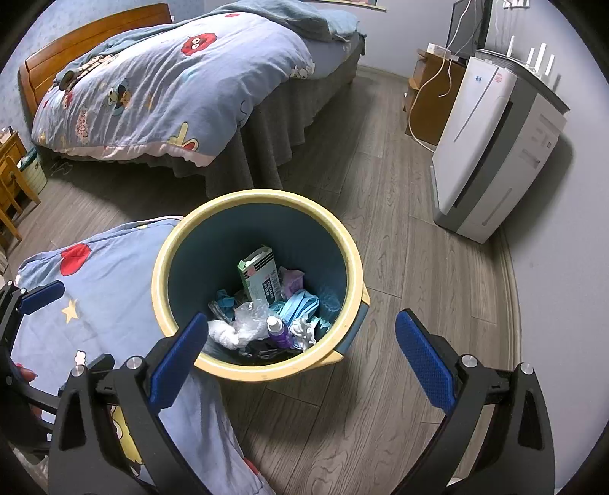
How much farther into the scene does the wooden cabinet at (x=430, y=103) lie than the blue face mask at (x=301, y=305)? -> roughly 442mm
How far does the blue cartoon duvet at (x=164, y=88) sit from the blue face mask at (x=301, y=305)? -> roughly 514mm
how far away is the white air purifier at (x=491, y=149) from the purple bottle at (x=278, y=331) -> roughly 668mm
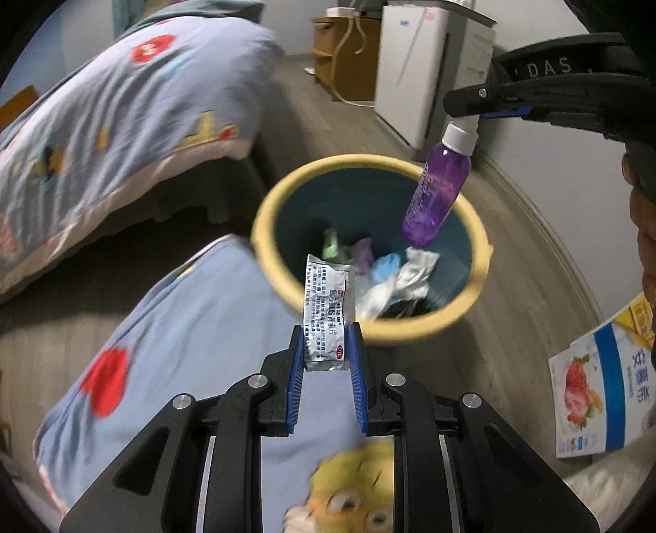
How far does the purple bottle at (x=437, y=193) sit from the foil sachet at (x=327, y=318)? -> roughly 117mm
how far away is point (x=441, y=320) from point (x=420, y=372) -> roughly 280mm
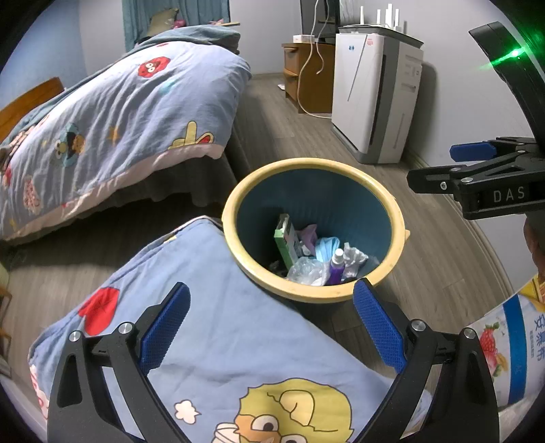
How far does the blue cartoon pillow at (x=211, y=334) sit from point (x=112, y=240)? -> roughly 647mm
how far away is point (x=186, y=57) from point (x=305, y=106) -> roughly 1087mm
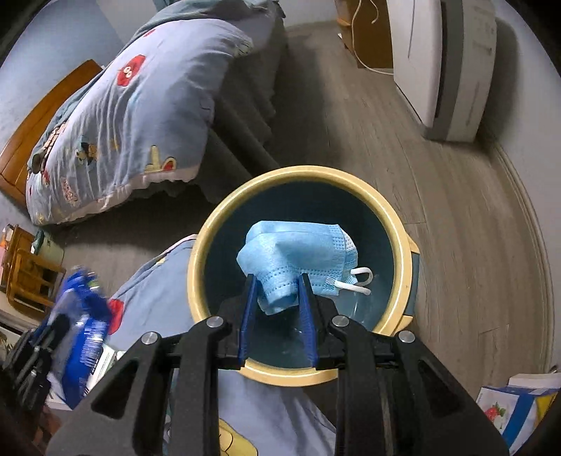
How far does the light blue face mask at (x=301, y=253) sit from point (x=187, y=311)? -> roughly 214mm
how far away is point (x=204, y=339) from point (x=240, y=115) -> roughly 463mm
